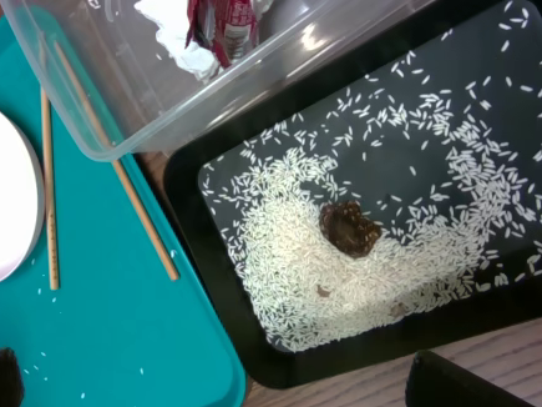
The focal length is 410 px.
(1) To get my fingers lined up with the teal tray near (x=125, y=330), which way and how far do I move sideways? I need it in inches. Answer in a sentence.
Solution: Taken left-right from the claw, the teal tray near (x=125, y=330) is located 3.2 in to the left.
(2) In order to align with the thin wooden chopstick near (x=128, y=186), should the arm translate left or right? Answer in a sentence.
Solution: The thin wooden chopstick near (x=128, y=186) lies to the gripper's left.
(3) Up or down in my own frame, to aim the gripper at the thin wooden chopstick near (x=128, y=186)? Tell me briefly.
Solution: Move down.
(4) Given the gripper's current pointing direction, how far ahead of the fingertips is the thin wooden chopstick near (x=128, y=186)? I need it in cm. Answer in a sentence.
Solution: In the gripper's forward direction, the gap from the tips to the thin wooden chopstick near (x=128, y=186) measures 26.0 cm.
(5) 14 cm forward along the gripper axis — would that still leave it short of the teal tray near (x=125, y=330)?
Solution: Yep.
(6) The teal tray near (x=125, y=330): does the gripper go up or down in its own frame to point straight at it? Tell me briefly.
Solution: Move down.
